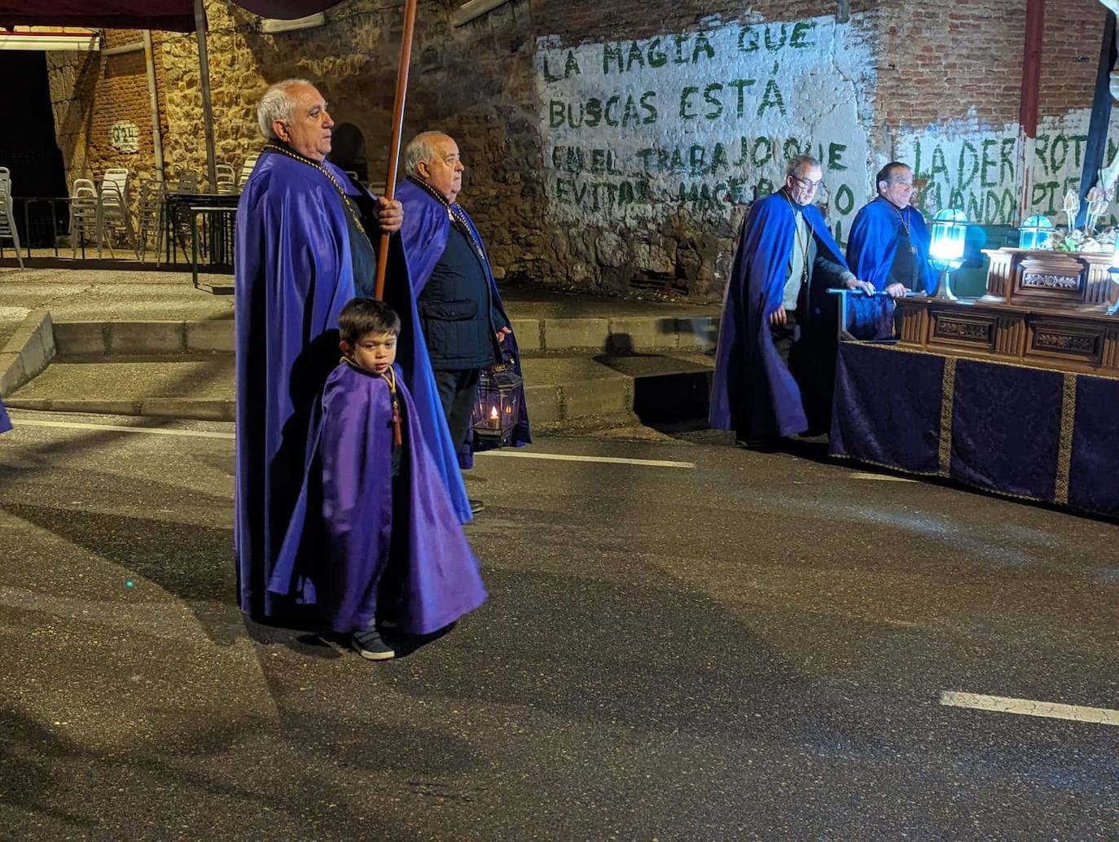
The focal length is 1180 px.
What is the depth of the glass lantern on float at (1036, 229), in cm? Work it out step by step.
Edges: (1018, 228), (1053, 228)
True size ≈ 20.6 cm
Size in pixels = 1053 - 1018 = 35 px
Distance = focal length · true size / size in pixels = 1180 · 20.6 / 35 = 694.5 cm
